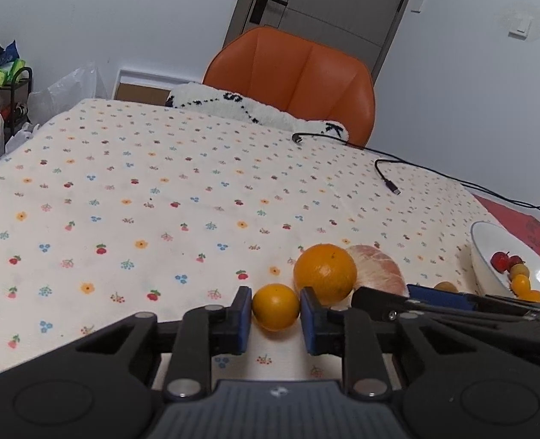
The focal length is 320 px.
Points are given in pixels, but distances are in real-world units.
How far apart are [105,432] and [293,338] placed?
0.134m

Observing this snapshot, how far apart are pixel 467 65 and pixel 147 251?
4.636 feet

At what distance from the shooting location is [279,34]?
0.820m

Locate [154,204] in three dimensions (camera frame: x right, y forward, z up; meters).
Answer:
(-0.086, 0.226, 0.011)

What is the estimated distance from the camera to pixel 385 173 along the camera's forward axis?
466 millimetres

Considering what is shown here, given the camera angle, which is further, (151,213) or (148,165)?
(148,165)

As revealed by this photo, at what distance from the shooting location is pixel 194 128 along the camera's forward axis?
373 millimetres

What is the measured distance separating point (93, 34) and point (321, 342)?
1698 millimetres

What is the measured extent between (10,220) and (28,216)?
15mm

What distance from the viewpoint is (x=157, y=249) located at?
0.623 feet

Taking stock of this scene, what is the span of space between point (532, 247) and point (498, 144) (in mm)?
626

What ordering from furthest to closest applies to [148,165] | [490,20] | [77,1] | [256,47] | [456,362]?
[77,1] → [490,20] → [256,47] → [148,165] → [456,362]

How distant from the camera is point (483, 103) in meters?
0.978

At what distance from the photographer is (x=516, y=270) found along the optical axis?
0.943ft

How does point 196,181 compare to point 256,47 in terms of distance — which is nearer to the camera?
point 196,181

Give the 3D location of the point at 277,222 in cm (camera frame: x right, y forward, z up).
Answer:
(0.6, 25.8, -0.2)

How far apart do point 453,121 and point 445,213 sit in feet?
3.156

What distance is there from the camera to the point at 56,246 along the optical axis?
16.0 centimetres

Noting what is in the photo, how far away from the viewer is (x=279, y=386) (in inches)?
2.38

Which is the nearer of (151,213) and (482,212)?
(151,213)

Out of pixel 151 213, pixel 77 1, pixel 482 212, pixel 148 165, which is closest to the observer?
pixel 151 213

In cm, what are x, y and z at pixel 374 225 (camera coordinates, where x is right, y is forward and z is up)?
(10.3, 30.4, -0.6)

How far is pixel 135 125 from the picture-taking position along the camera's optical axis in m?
0.333
